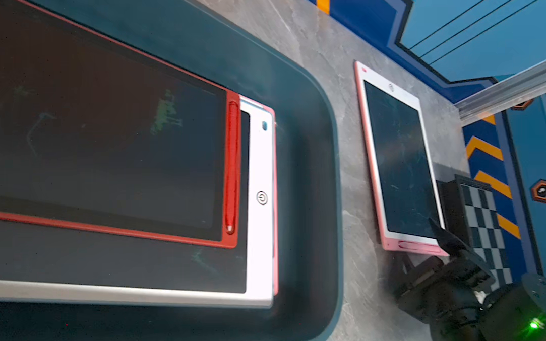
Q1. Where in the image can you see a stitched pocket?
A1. I can't find the stitched pocket in this picture.

Q2. For this image, is the camera closer to pixel [236, 280] or not, when compared with pixel [386, 43]?
A2. Yep

Q3. Locate a red-framed tablet with one point.
A3. [55, 118]

